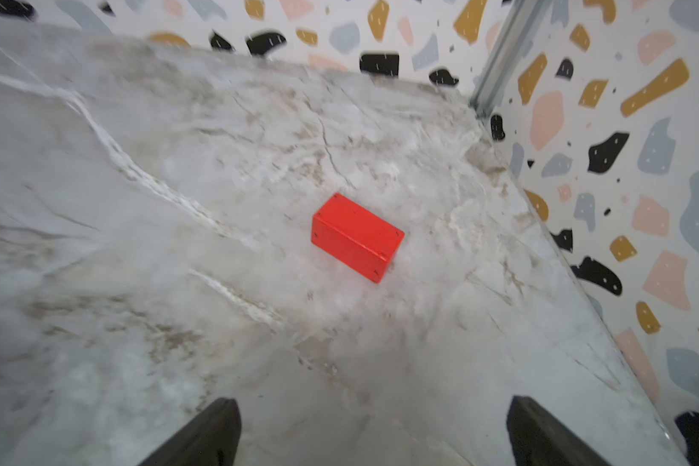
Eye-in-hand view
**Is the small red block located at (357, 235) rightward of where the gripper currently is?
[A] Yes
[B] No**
B

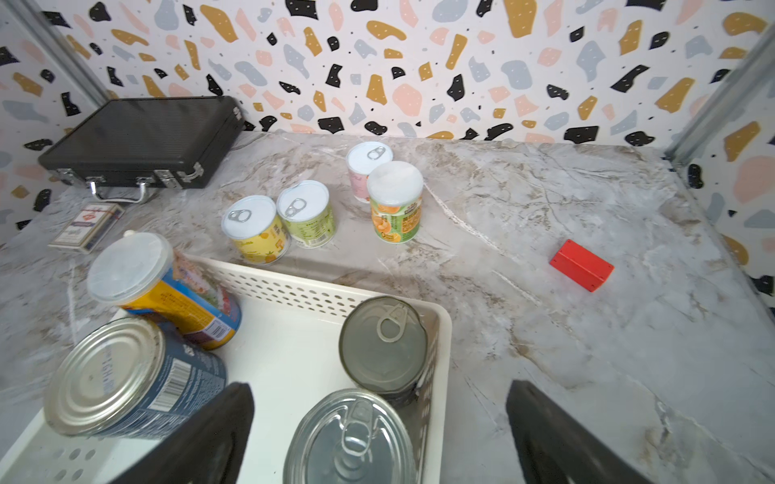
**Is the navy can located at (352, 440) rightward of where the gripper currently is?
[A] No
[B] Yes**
A

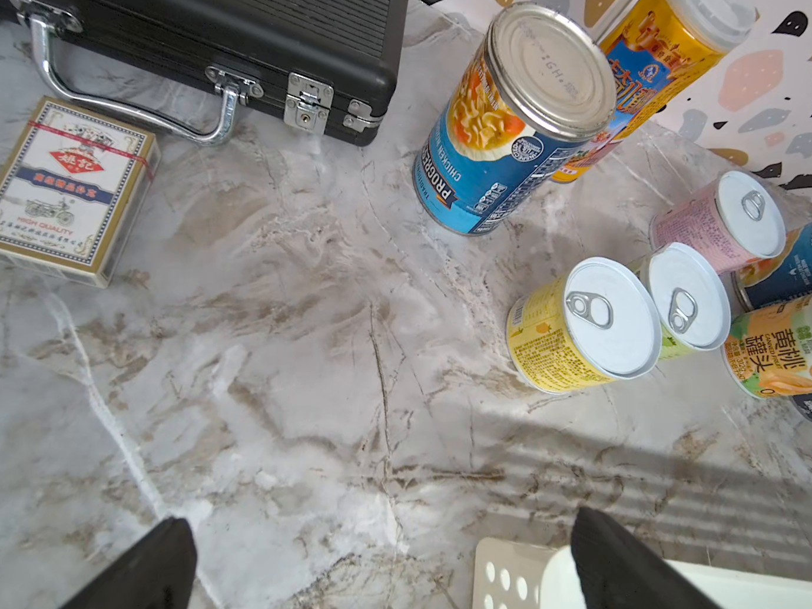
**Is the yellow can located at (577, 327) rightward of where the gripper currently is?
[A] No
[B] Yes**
B

